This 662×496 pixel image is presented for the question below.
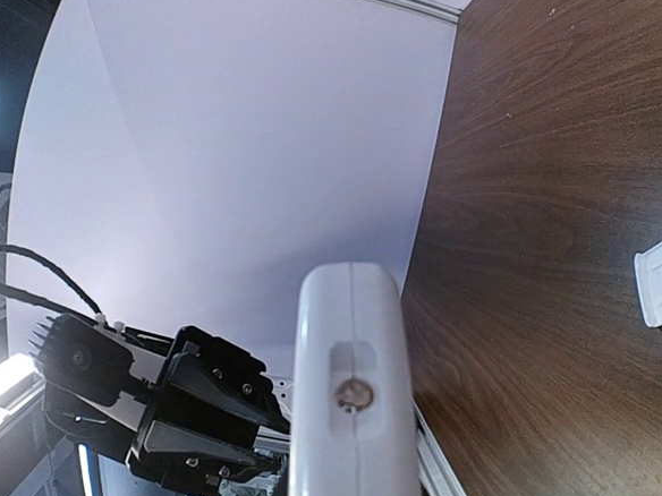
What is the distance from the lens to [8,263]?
0.717 metres

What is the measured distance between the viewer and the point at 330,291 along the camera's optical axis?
0.199ft

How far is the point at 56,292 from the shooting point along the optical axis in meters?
0.735

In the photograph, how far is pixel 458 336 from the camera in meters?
0.445

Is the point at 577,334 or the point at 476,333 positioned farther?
the point at 476,333

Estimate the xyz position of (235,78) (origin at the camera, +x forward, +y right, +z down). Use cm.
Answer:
(71.1, -19.5, -34.2)

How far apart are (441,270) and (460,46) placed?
429 millimetres

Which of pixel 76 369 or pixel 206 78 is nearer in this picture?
pixel 76 369

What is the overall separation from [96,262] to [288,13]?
67.1 cm

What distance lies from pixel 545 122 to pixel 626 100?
0.384 ft

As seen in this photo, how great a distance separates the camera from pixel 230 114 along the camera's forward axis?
28.26 inches

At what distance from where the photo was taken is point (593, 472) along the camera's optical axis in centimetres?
18.1

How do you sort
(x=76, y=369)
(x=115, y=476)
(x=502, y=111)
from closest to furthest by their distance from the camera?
(x=76, y=369) < (x=502, y=111) < (x=115, y=476)

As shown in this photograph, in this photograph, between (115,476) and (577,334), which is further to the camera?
(115,476)

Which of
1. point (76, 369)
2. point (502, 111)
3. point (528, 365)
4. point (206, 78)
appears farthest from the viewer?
point (206, 78)

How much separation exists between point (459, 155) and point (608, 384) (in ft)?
1.420

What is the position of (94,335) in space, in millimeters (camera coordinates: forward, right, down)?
(168, -121, 44)

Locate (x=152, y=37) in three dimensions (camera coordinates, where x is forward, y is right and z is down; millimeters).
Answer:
(687, -389, -455)

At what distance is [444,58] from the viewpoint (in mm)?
729

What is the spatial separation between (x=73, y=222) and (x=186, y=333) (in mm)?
705

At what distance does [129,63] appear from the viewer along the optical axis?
69.1 centimetres

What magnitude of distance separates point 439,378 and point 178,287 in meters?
0.543

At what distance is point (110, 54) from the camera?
2.244ft
